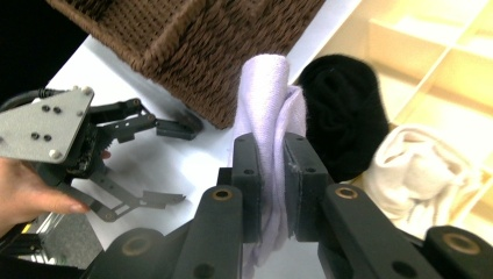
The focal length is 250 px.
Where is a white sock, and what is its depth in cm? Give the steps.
Pixel: (414, 169)
Edge pixels: (379, 149), (450, 206)
Size in the image = sqrt((450 - 379)^2 + (206 - 149)^2) = 91 px
Physical size: about 5.1 cm
Distance = focal length * physical size / size in the image = 250 * 5.1 / 91 = 14.0 cm
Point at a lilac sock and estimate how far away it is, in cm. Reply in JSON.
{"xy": [264, 98], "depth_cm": 9.3}
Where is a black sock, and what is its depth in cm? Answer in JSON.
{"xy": [340, 113], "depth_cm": 15.1}
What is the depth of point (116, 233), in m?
0.281
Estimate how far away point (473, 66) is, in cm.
16.3
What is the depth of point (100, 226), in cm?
29.3
